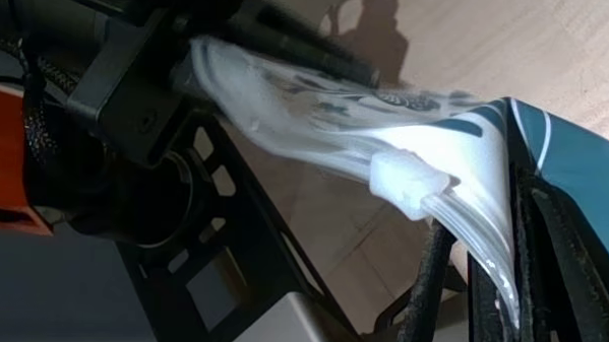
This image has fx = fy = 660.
### Does the point at <285, 334> or the point at <514, 47> sit farther from the camera?
point at <285, 334>

### Does the point at <61, 289> or the point at <261, 316> sit farther from the camera?
point at <61, 289>

### Does the point at <390, 49> or the point at <126, 185> sit farther from the camera?
point at <126, 185>

### Let me know the depth of the point at <130, 7>. [cm]
26.4

### Find the real distance, not the image one, between the point at <390, 49> and the point at <285, 334>. [cm]
24.3

